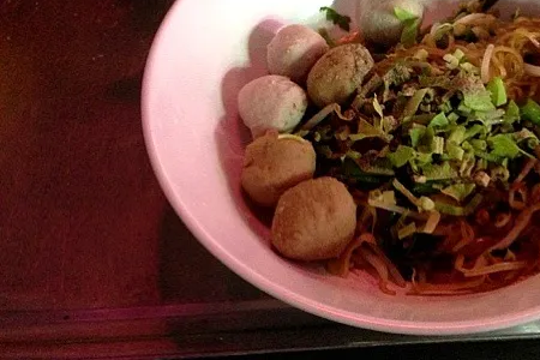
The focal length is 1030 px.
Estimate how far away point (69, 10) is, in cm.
47.7
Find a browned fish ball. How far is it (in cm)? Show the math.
Pixel: (315, 220)
Opposite edges: (277, 251), (347, 191)
Span in the image = √((347 − 277)² + (251 − 191)²) = 92 px
Real span ≈ 3.2 cm
Depth = focal length × real span / span in the image = 1030 × 3.2 / 92 = 35.8 cm
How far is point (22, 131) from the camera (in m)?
0.43
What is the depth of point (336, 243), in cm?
36.1
